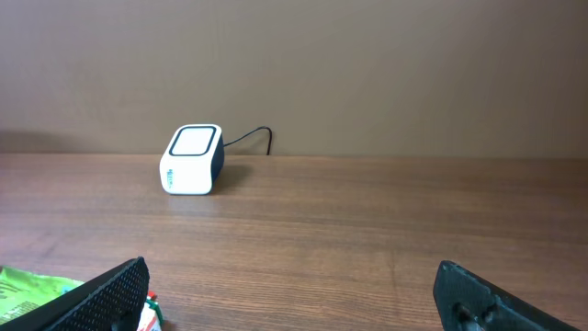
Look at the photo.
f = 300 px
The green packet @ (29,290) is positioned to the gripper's left.
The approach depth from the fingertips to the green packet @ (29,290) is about 6 in.
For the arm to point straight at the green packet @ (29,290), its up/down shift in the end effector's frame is 7 in down.
